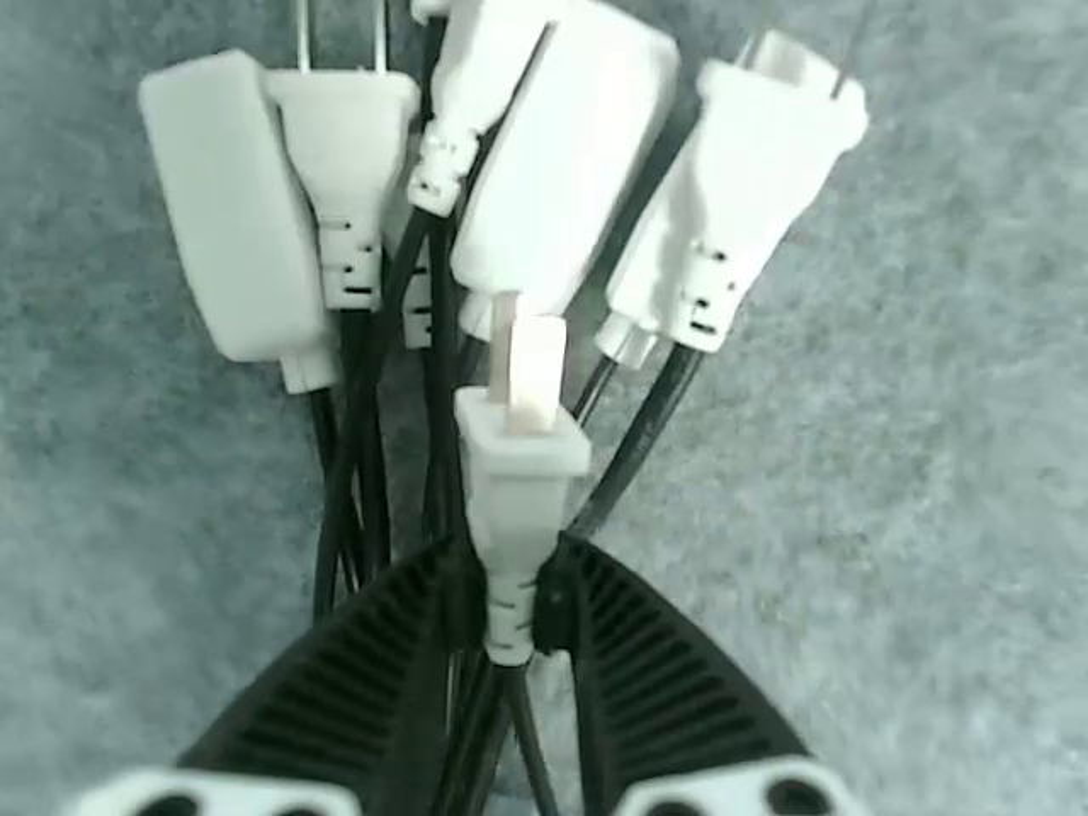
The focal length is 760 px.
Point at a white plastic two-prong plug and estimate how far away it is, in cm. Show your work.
Location: (765, 145)
Endpoints: (612, 355), (815, 54)
Size in the image = sqrt((815 - 612)^2 + (355 - 54)^2) = 363 px
Real size ≈ 5.5 cm
Depth = focal length * real size / size in the image = 760 * 5.5 / 363 = 11.5 cm
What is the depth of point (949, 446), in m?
0.147
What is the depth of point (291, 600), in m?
0.163
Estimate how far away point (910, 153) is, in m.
0.141
